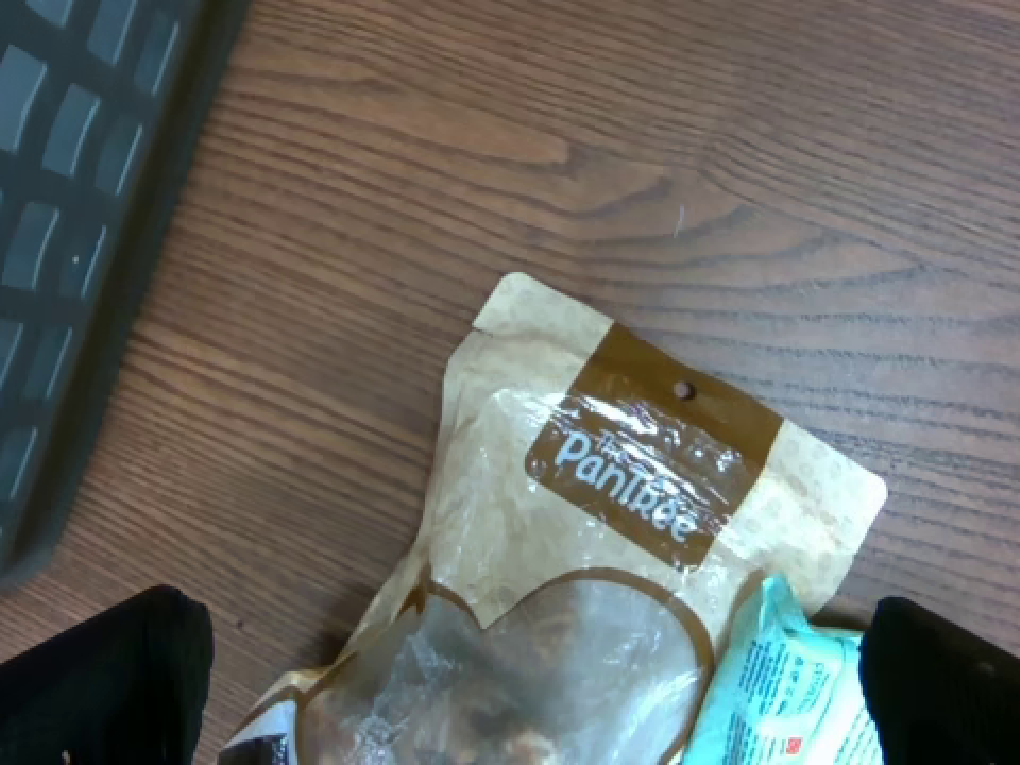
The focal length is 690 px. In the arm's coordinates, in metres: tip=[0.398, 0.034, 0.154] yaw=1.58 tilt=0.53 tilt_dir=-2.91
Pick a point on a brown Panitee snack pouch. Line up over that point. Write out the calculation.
Brown Panitee snack pouch: pixel (634, 491)
Where the gripper would land: (575, 509)
Error right in the picture ~ 0.020 m
Error up in the picture ~ 0.006 m
Picture right, in the arm's axes = (cos(yaw), sin(yaw)) = (cos(1.58), sin(1.58)) = (-0.009, 1.000)
Picture up, in the arm's axes = (-sin(yaw), cos(yaw)) = (-1.000, -0.009)
Move = error right * picture right + error up * picture up = 0.020 * (-0.009, 1.000) + 0.006 * (-1.000, -0.009) = (-0.006, 0.020) m
New position = tip + move = (0.398, 0.034) + (-0.006, 0.020) = (0.392, 0.054) m
Length of the move = sqrt((-0.006)**2 + 0.020**2) = 0.021 m
Lined up to begin with (within 0.02 m)? 0.021 >= 0.02, so no
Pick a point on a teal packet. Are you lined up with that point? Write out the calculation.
Teal packet: pixel (785, 715)
Where the gripper would land: (575, 509)
Error right in the picture ~ 0.066 m
Error up in the picture ~ -0.061 m
Picture right, in the arm's axes = (cos(yaw), sin(yaw)) = (cos(1.58), sin(1.58)) = (-0.009, 1.000)
Picture up, in the arm's axes = (-sin(yaw), cos(yaw)) = (-1.000, -0.009)
Move = error right * picture right + error up * picture up = 0.066 * (-0.009, 1.000) + (-0.061) * (-1.000, -0.009) = (0.060, 0.067) m
New position = tip + move = (0.398, 0.034) + (0.060, 0.067) = (0.458, 0.101) m
Length of the move = sqrt(0.060**2 + 0.067**2) = 0.090 m
Lined up (within 0.02 m)? 0.090 >= 0.02, so no
